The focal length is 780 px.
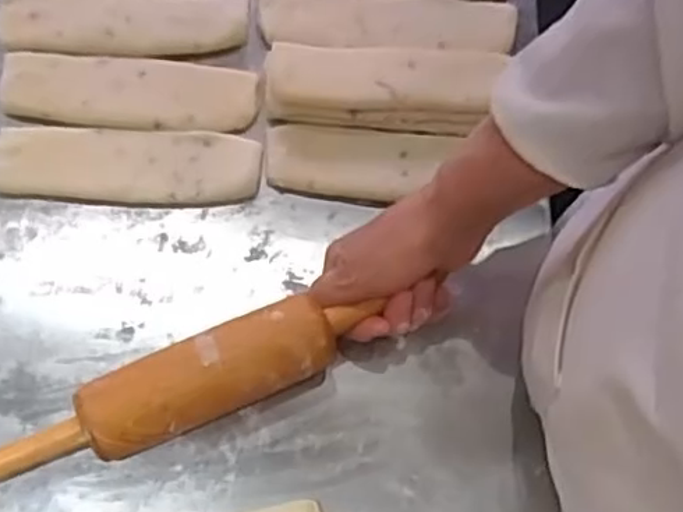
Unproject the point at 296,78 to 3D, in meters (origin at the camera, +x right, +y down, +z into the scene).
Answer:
(-0.037, -0.125, 0.596)

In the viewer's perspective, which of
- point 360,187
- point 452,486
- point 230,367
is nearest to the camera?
point 230,367

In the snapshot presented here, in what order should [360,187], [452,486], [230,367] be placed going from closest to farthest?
[230,367]
[452,486]
[360,187]

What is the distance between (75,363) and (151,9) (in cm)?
28.3

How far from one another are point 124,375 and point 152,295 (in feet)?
0.298

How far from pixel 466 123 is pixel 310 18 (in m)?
0.145

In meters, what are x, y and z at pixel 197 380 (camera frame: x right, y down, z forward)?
(-0.090, 0.077, 0.471)

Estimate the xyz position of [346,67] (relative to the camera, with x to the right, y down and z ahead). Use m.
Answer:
(-0.001, -0.134, 0.609)

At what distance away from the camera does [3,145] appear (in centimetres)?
57.2

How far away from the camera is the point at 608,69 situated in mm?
404

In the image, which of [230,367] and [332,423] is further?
[332,423]

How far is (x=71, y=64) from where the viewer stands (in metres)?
0.596

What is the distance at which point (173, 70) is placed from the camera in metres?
0.610

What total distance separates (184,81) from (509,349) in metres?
0.312

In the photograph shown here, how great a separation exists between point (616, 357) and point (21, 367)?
1.231 ft

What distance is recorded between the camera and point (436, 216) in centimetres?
48.3

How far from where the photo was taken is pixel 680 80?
1.271 ft

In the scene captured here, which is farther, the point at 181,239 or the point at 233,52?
the point at 233,52

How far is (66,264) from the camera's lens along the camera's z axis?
0.546 meters

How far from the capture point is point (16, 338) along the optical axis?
0.522 meters

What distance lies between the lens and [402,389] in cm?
55.1

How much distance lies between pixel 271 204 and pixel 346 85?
9.9 centimetres
